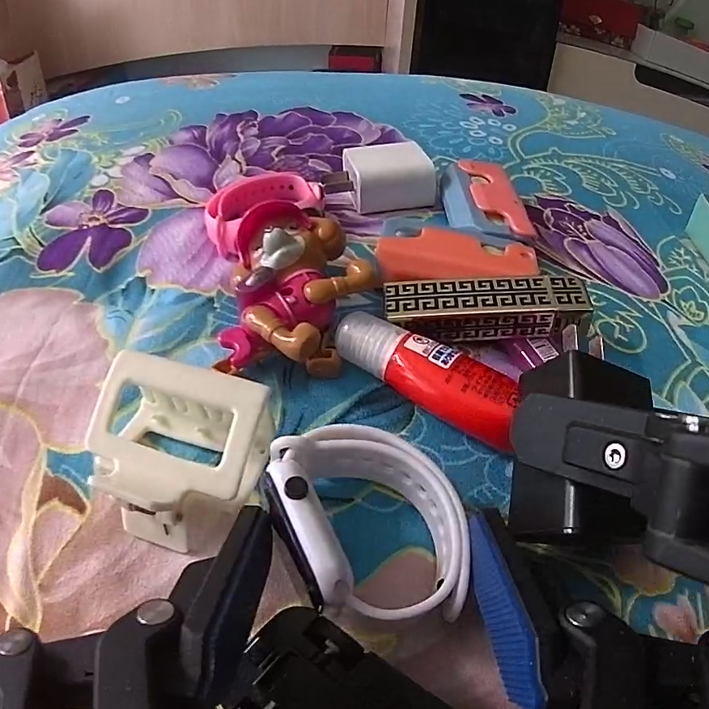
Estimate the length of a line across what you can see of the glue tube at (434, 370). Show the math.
Actual span ≈ 2.2 cm
Edge pixels: (416, 403), (448, 346)
Apparent span = √((448 − 416)² + (403 − 346)²) = 65 px
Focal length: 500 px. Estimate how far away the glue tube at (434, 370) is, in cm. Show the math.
Distance from the camera = focal length × actual span ÷ apparent span = 500 × 2.2 ÷ 65 = 16.9 cm
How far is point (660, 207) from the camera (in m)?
0.290
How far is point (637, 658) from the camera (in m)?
0.062
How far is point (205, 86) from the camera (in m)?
0.371
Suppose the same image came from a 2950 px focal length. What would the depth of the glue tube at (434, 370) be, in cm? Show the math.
Distance from the camera = focal length × actual span ÷ apparent span = 2950 × 2.2 ÷ 65 = 99.8 cm
